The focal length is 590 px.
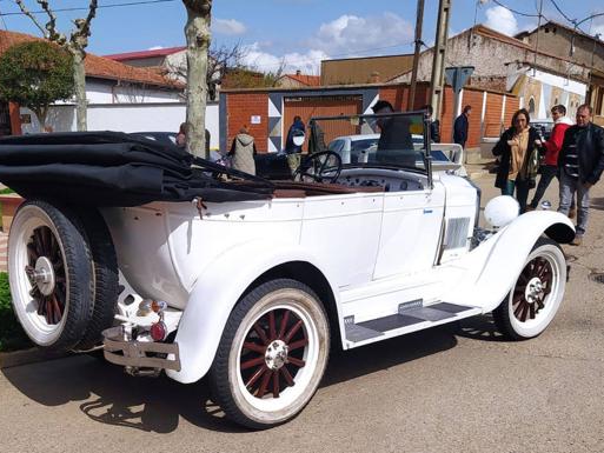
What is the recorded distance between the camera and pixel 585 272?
6.88 metres

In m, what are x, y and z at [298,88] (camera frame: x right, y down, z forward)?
(-0.12, -4.64, 19.87)

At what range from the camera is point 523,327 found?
469 centimetres

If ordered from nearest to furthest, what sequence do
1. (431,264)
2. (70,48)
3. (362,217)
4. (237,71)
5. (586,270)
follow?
(362,217) → (431,264) → (586,270) → (70,48) → (237,71)

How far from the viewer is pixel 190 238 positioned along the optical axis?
10.1ft

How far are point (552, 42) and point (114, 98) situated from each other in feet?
110

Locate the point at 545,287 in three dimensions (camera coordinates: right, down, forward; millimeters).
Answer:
(2026, 509, 4904)

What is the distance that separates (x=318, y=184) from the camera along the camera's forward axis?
14.1ft

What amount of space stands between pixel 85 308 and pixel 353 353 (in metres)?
2.16

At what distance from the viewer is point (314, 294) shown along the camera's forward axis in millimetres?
3381

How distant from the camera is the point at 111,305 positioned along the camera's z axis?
3.11 m

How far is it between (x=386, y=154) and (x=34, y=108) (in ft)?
73.1

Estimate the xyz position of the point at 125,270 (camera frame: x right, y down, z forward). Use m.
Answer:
(-1.01, 0.25, 3.37)

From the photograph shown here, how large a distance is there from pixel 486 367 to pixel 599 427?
3.11 feet

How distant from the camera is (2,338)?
14.2 feet

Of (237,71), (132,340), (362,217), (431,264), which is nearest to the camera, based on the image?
(132,340)

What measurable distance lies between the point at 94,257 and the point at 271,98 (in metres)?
17.7

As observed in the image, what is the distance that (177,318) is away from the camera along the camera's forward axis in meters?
3.17

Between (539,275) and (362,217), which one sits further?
(539,275)

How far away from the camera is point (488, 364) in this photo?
4247mm

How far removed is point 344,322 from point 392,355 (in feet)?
2.99

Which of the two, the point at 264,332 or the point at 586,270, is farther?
the point at 586,270
